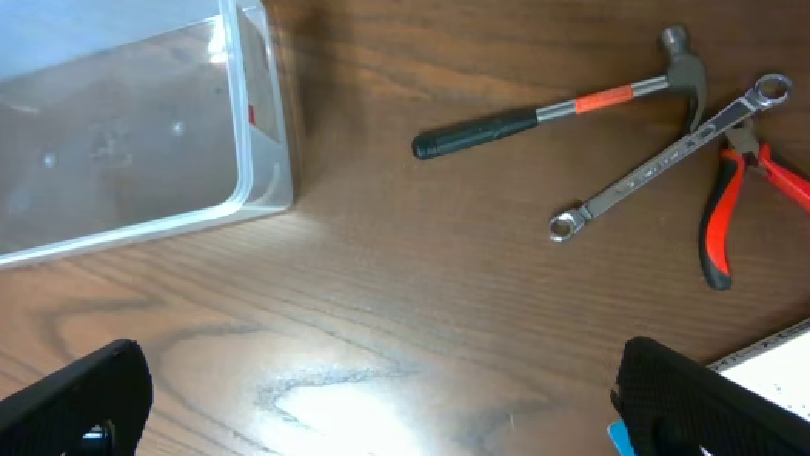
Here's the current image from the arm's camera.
### Does hugging the right side of the frame give more or less clearance from the hammer at column 684, row 80 than hugging the left side?
less

### Seen through the front of a slide of this image, which side holds the pliers at column 746, row 153, right or left?
right

